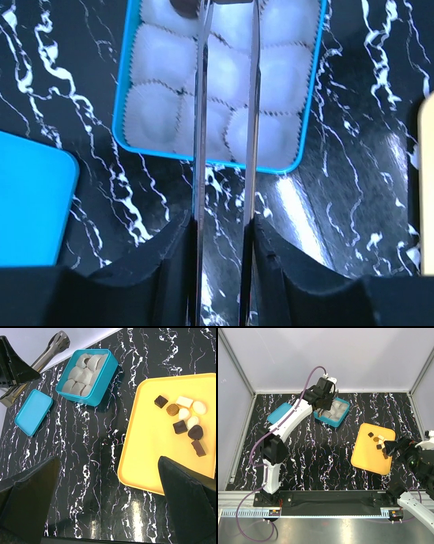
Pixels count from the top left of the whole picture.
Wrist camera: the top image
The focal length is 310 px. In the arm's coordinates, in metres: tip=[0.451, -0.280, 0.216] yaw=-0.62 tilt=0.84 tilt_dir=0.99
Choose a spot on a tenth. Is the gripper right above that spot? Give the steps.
Tenth: pixel (183, 1)
Spot straight below the gripper: (231, 191)
Error right in the picture ≈ -0.052 m
Error up in the picture ≈ 0.197 m
Picture right, in the arm's axes = (cos(yaw), sin(yaw)) = (cos(-0.62), sin(-0.62)) = (0.814, -0.581)
Picture up, in the arm's axes = (-sin(yaw), cos(yaw)) = (0.581, 0.814)
Move = error right × picture right + error up × picture up = -0.052 × (0.814, -0.581) + 0.197 × (0.581, 0.814) = (0.072, 0.191) m
Goal = tip + move = (0.451, -0.280) + (0.072, 0.191) = (0.523, -0.089) m
Distance to move = √(0.072² + 0.191²) = 0.204 m
Lined up (within 0.02 m)? 0.204 ≥ 0.02, so no
